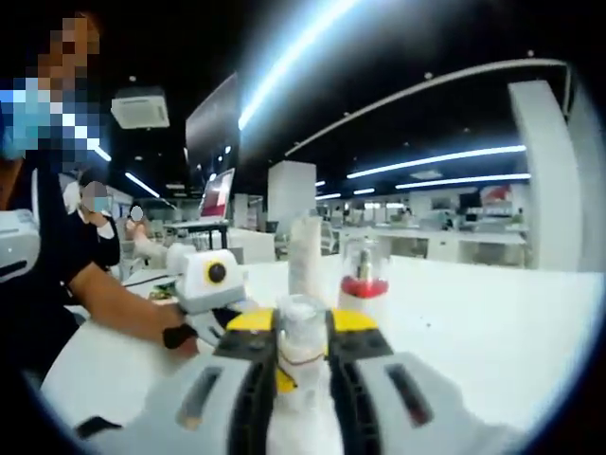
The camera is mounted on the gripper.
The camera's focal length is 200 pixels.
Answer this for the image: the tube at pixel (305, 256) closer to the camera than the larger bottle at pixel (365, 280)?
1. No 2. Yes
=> 1
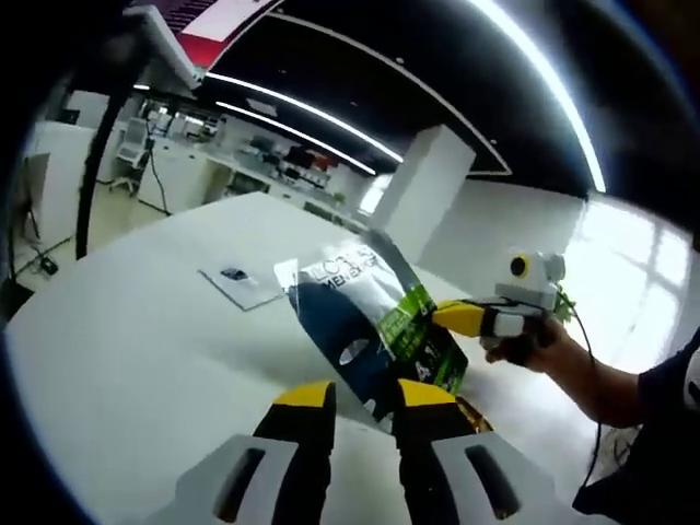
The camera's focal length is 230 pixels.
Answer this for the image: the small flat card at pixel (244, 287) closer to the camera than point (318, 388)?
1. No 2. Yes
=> 1
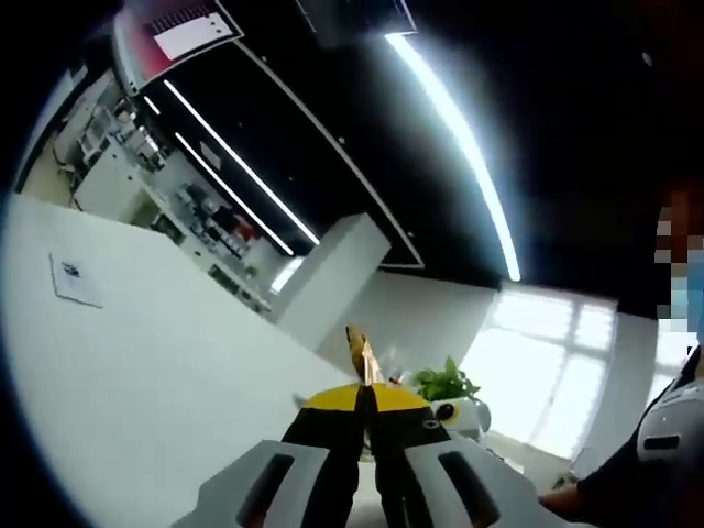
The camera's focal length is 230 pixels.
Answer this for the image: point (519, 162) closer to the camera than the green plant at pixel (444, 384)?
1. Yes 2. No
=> 2
